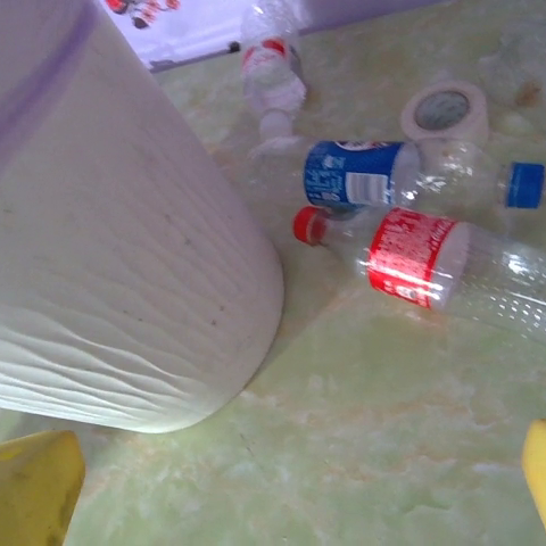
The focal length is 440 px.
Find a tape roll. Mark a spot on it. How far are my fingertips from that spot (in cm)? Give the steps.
Where the fingertips would meet: at (301, 447), depth ≈ 9.3 cm
Tape roll: at (451, 108), depth ≈ 35.5 cm
Forward = object depth - fingertip depth = 35.5 - 9.3 = 26.2 cm
Right of the fingertips ≈ 12.5 cm
Down from the fingertips ≈ -16.9 cm
Straight-line distance = sqrt(forward^2 + right^2 + down^2) = sqrt(26.2^2 + 12.5^2 + (-16.9)^2) = 33.6 cm
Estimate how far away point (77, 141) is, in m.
0.192
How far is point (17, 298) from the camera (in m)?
0.195
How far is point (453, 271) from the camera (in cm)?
27.9
